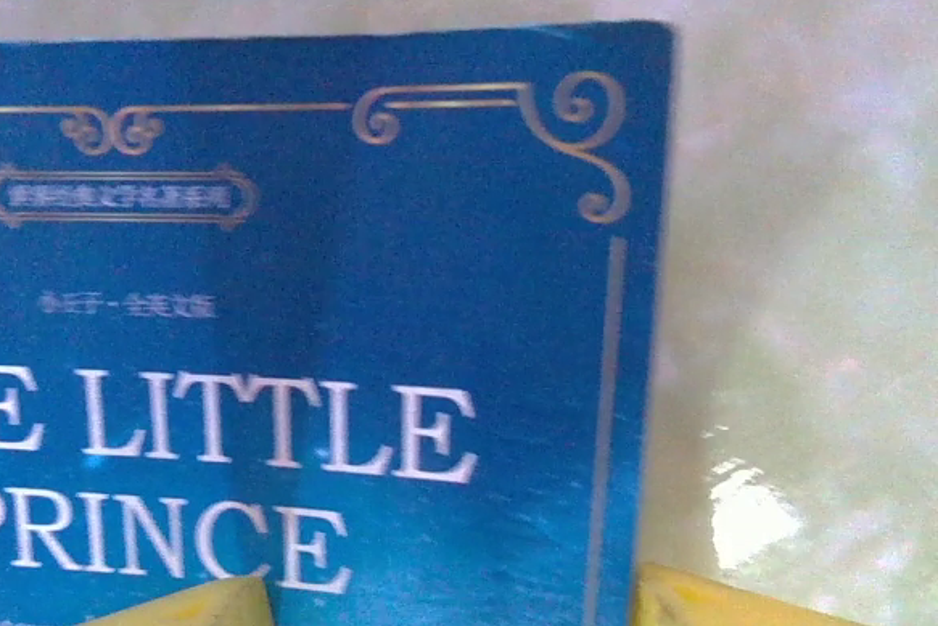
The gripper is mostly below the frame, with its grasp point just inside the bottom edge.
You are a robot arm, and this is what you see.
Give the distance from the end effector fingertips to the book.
4.8 centimetres

